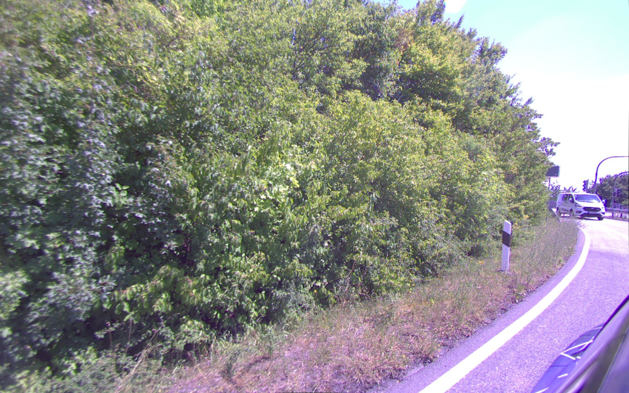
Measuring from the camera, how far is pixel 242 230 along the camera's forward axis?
370cm

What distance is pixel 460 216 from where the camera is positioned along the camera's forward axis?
7.14m

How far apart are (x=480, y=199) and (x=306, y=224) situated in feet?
15.6

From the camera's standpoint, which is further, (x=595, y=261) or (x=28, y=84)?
(x=595, y=261)

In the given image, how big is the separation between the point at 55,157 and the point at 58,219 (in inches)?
18.8

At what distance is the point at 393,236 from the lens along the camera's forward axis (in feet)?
17.8

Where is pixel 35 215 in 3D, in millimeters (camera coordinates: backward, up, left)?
(-2525, -165, 2131)

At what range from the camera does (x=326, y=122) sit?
20.6ft

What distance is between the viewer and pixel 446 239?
19.5ft

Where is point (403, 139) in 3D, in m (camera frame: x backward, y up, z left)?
(-6.11, 0.96, -1.76)

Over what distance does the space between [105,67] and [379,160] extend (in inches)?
170

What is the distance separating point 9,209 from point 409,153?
5.78 metres

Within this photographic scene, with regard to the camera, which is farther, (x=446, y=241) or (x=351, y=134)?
(x=446, y=241)

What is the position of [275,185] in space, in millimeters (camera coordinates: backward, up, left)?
(-3780, 77, 412)

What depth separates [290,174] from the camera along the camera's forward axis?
4.10m

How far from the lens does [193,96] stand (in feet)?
9.65

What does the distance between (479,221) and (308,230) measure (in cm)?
641

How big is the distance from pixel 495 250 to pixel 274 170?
7718mm

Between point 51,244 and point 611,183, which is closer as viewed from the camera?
point 51,244

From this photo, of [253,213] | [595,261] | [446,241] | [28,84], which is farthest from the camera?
[595,261]

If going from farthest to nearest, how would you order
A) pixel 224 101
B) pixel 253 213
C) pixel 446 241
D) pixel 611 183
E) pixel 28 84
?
pixel 611 183, pixel 446 241, pixel 253 213, pixel 224 101, pixel 28 84

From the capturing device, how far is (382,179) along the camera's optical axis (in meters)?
5.73

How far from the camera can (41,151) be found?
253 cm
